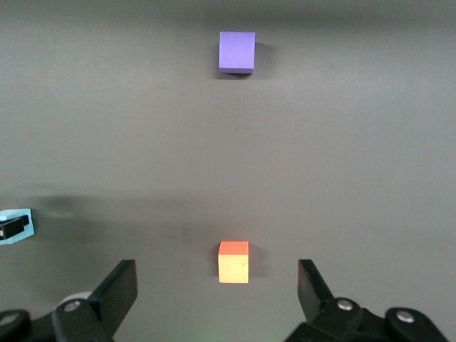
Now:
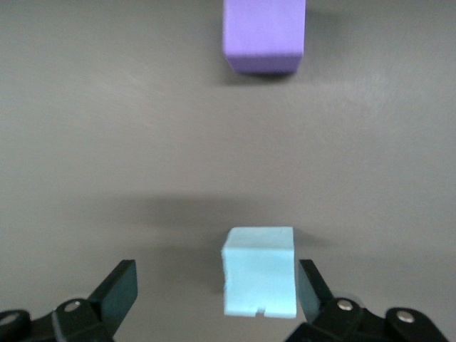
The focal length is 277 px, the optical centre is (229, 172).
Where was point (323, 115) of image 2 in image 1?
[265, 95]
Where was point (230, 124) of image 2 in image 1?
[219, 99]
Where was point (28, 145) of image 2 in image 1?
[104, 108]
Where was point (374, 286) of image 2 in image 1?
[289, 180]
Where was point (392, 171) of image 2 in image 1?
[297, 123]
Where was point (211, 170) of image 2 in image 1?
[209, 123]
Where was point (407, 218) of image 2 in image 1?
[304, 146]
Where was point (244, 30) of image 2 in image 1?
[227, 57]
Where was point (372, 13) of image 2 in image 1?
[288, 46]
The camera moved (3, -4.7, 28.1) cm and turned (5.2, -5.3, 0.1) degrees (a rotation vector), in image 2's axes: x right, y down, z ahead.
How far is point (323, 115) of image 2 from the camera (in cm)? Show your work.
In image 1: (265, 95)
Lens distortion: small
Without the rotation = (265, 95) rotated by (-5.2, 5.3, -0.1) degrees = (290, 120)
Disparity in x = 290 − 323 = -33 px
Pixels from centre = 290 − 229 = 61 px
Depth = (focal length × move right − pixels from centre × move ahead) ÷ disparity = (277 × 3 − 61 × 28.1) ÷ (-33) = (831 − 1714.1) ÷ (-33) = -883.1 ÷ (-33) = 26.8 cm
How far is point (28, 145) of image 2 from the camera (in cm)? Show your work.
In image 1: (104, 108)
Lens distortion: small
Without the rotation = (104, 108) rotated by (-5.2, 5.3, -0.1) degrees = (135, 136)
Disparity in x = 135 − 28 = 107 px
Pixels from centre = 135 − 229 = -94 px
Depth = (focal length × move right − pixels from centre × move ahead) ÷ disparity = (277 × 3 − (-94) × 28.1) ÷ 107 = (831 − (-2641.4)) ÷ 107 = 3472.4 ÷ 107 = 32.5 cm
